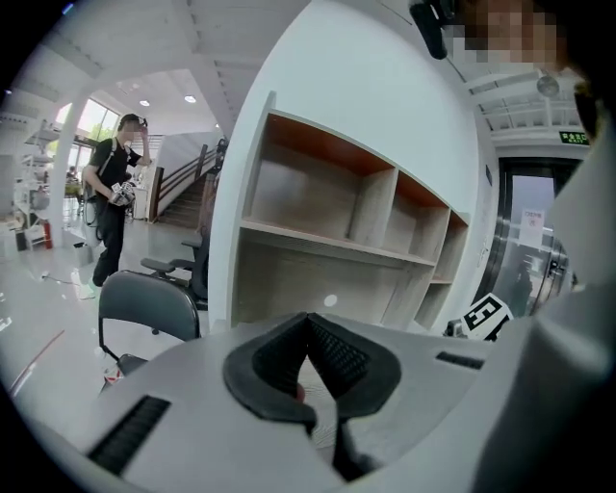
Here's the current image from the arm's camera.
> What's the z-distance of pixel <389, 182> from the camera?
12.2 inches.
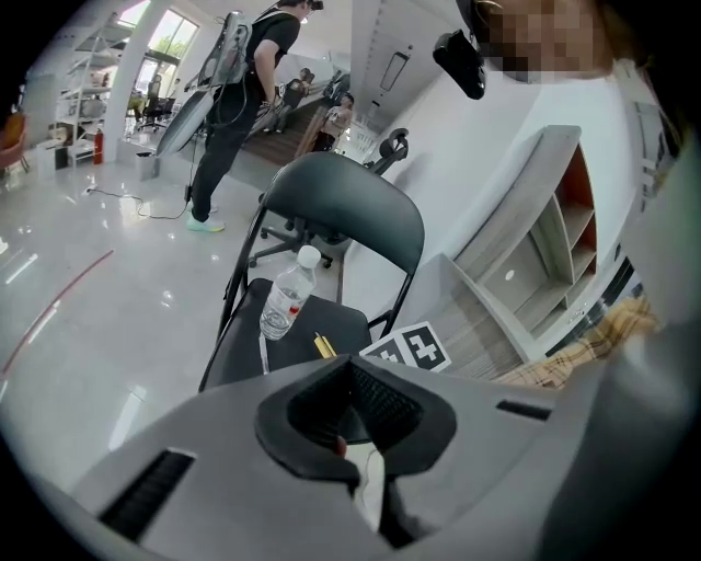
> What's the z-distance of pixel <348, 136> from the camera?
126.6 inches.
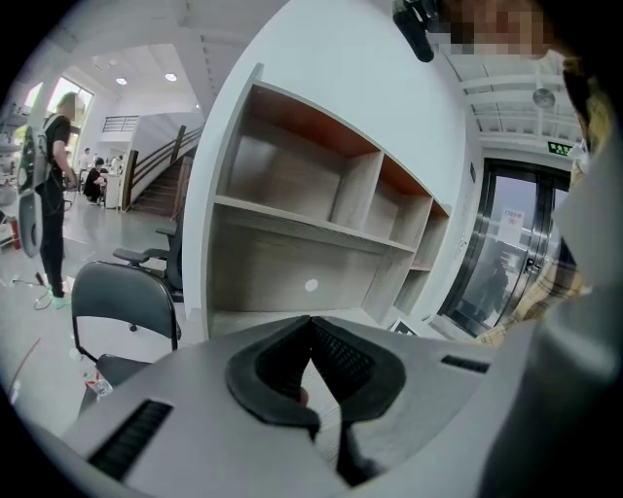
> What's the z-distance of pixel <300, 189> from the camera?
15.1 inches.
